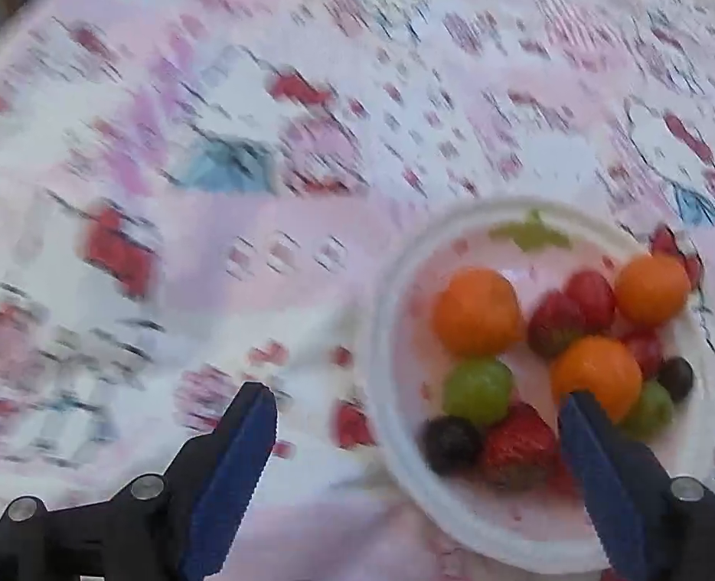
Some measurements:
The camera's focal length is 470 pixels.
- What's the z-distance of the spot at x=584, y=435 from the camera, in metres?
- Approx. 0.093 m
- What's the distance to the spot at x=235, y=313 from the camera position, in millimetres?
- Approx. 215 mm
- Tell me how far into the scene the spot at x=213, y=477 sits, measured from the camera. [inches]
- Approx. 3.3 in
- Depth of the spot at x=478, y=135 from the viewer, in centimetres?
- Approx. 28.4 cm
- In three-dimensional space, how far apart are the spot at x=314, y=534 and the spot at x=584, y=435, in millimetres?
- Approx. 113 mm
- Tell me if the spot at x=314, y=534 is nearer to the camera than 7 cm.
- No
